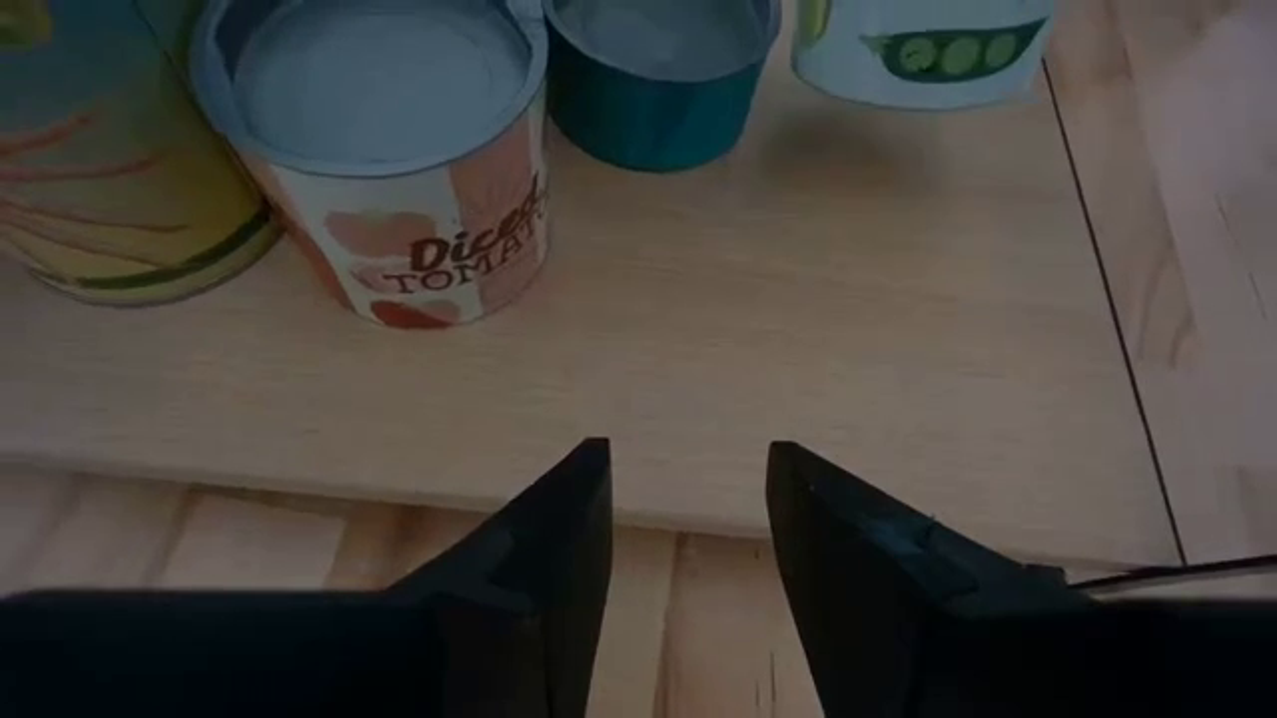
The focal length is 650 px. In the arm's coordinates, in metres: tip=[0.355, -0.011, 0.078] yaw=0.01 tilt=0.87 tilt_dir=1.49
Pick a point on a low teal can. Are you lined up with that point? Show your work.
Low teal can: at (659, 60)
Where the gripper would land if lowered straight down: (650, 578)
Gap right in the image ≈ -0.005 m
Gap up in the image ≈ 0.121 m
Image right, in the arm's axes = (cos(yaw), sin(yaw)) = (cos(0.01), sin(0.01)) = (1.000, 0.010)
Image up, in the arm's axes = (-sin(yaw), cos(yaw)) = (-0.010, 1.000)
Move = gap right × image right + gap up × image up = -0.005 × (1.000, 0.010) + 0.121 × (-0.010, 1.000) = (-0.006, 0.121) m
New position = tip + move = (0.355, -0.011) + (-0.006, 0.121) = (0.349, 0.110) m
Length of the move = √((-0.006)² + 0.121²) = 0.121 m
Lined up (within 0.02 m)? 0.121 ≥ 0.02, so no
